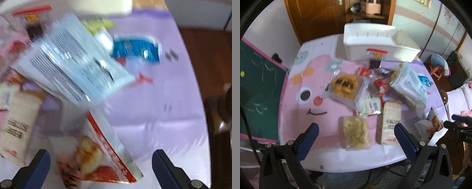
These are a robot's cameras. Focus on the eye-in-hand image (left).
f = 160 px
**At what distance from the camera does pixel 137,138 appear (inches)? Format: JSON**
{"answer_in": 8}

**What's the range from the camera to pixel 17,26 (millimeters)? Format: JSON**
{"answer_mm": 310}

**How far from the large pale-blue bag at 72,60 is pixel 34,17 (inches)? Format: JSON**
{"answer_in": 6}

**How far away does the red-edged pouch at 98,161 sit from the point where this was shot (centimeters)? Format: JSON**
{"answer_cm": 15}

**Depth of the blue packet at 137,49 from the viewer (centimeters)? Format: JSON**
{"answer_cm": 24}

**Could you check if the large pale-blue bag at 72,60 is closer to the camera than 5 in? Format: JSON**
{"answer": false}

